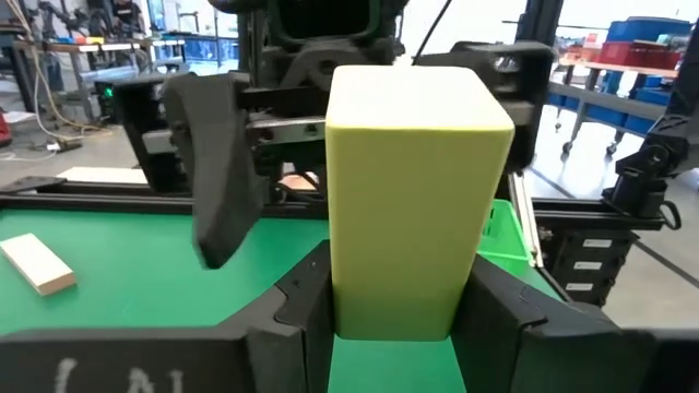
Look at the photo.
Distance, point (328, 62) to point (25, 87), in cm?
=> 494.9 cm
Distance, point (169, 149) to point (240, 94), in cm?
=> 4.4 cm
Distance, point (81, 61) to point (670, 323), in cm?
=> 569.7 cm
Give me the range from the camera to point (81, 61). I need it in cm.
=> 414.1 cm
